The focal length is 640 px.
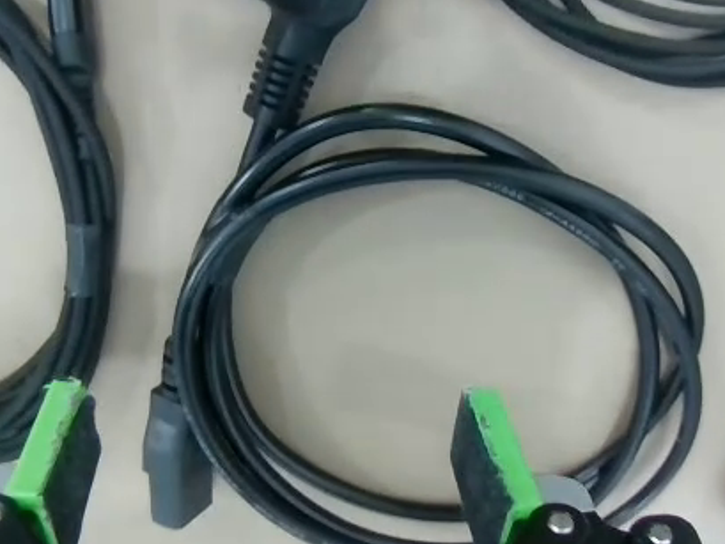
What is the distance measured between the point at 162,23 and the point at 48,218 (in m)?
0.068

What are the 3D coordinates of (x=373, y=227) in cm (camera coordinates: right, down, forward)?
(0.3, -1.2, 18.1)

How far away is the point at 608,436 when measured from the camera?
0.673 feet

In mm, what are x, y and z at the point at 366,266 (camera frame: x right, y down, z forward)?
(1, -1, 185)

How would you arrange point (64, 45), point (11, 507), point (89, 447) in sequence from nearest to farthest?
point (11, 507) < point (89, 447) < point (64, 45)

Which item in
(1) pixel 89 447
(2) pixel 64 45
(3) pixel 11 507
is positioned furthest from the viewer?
(2) pixel 64 45

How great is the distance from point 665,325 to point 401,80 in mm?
105

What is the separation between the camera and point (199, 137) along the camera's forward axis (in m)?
0.173

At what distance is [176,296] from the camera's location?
0.188 m

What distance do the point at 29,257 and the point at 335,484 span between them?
0.401 ft

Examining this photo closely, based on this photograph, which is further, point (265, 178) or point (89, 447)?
point (265, 178)

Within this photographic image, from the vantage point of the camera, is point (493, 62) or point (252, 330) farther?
point (252, 330)

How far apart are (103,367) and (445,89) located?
13.6 centimetres

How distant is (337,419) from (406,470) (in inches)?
1.19

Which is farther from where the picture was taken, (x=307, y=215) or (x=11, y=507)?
(x=307, y=215)

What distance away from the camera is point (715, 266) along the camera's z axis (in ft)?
0.608

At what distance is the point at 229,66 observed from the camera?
16.6 centimetres

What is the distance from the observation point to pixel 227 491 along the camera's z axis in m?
0.212

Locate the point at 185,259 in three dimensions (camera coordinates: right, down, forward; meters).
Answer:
(-0.052, -0.003, 0.184)

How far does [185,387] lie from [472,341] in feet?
0.280

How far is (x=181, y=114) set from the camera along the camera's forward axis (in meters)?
0.170

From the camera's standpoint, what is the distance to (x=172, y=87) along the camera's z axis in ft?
0.551

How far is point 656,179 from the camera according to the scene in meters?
0.176
